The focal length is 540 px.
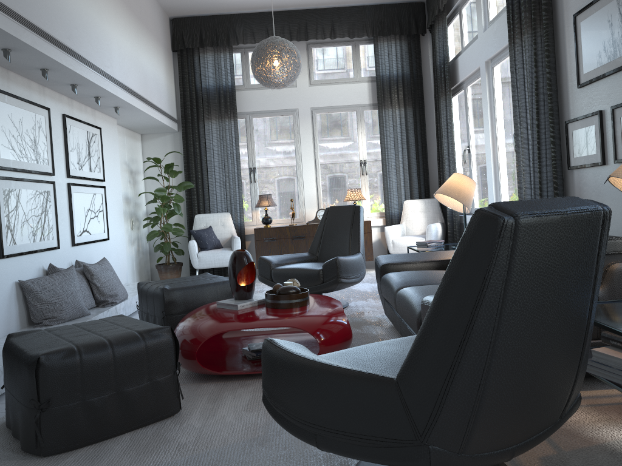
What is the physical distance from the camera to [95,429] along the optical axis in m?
2.01

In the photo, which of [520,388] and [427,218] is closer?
[520,388]

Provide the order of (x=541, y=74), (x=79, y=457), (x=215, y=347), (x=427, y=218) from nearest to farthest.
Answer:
(x=79, y=457) → (x=215, y=347) → (x=541, y=74) → (x=427, y=218)

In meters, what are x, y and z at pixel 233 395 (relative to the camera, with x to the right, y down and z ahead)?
(-0.35, 0.83, 2.42)

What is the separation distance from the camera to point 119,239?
5551 millimetres

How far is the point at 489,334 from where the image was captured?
111cm

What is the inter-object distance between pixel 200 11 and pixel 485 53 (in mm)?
3498

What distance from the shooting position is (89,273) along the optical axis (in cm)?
420

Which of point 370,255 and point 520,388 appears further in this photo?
point 370,255

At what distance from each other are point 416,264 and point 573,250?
257 centimetres

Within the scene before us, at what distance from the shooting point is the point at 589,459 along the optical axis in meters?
1.65

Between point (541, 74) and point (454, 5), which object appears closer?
point (541, 74)

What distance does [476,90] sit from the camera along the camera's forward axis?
5.58m

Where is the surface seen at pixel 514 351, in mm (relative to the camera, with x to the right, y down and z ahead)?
(437, 299, 1153)

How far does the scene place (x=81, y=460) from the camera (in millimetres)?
1878

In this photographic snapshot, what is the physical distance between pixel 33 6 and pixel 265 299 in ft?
7.33

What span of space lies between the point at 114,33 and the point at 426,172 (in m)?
3.96

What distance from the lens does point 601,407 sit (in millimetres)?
2030

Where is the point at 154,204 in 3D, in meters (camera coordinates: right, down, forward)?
(-2.00, -0.09, 6.87)

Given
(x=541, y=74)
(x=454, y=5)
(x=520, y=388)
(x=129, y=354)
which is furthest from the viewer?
(x=454, y=5)

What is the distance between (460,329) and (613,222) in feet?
8.21

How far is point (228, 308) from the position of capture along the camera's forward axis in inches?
116

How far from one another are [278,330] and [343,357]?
1863 mm
